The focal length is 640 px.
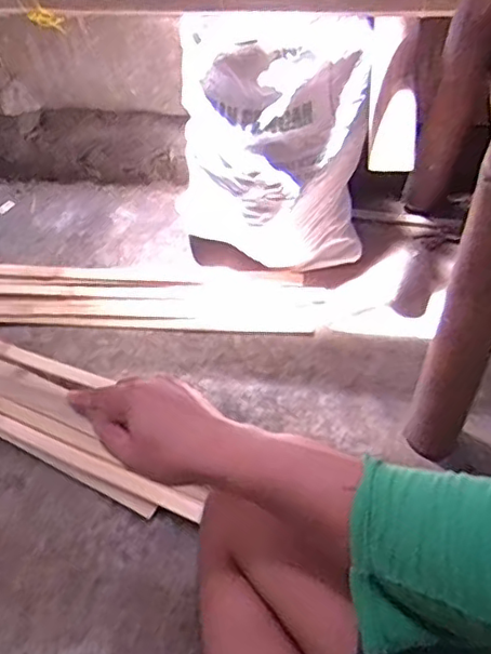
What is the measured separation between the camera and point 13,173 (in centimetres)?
117.4

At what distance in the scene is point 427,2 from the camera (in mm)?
551

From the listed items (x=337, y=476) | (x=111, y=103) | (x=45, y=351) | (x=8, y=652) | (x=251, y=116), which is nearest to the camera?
(x=337, y=476)

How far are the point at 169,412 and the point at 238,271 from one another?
538mm

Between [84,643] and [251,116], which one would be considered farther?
[251,116]

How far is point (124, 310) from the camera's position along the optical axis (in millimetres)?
1016

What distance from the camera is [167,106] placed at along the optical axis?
1.021 m

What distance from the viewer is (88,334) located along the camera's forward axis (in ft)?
3.165

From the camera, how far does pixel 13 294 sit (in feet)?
3.243

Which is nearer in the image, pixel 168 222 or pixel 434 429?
pixel 434 429

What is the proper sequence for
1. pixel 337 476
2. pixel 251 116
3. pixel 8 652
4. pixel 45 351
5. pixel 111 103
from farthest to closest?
pixel 111 103, pixel 45 351, pixel 251 116, pixel 8 652, pixel 337 476

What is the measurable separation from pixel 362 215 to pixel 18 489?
68.2 centimetres

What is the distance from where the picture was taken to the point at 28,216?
113.0 cm

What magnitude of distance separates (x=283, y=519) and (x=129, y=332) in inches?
20.32

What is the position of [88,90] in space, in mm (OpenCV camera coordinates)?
(-261, -394, 1019)

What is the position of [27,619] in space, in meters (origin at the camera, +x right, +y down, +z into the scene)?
(-0.244, 0.325, 0.727)

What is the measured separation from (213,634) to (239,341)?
45.9 cm

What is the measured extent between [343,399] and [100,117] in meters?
0.614

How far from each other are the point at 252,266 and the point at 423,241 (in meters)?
0.283

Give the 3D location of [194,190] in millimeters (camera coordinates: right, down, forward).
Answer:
(-82, -218, 1005)

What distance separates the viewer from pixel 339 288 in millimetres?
1023

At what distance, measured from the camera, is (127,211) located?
3.671 ft

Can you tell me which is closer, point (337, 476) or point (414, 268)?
point (337, 476)
